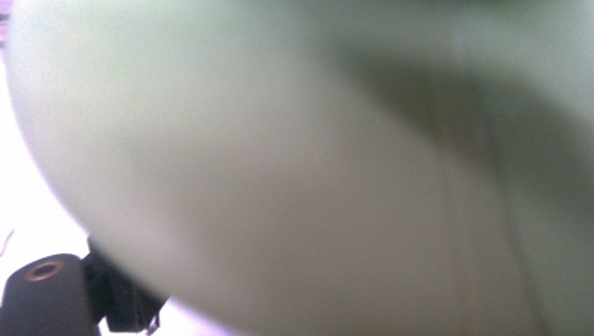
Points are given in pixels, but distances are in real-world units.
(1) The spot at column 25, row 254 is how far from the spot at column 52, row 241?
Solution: approx 0.6 inches
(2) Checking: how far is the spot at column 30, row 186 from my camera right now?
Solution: The spot at column 30, row 186 sits about 8.7 inches away.
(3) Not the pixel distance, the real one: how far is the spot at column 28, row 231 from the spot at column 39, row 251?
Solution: Estimated: 0.7 inches.
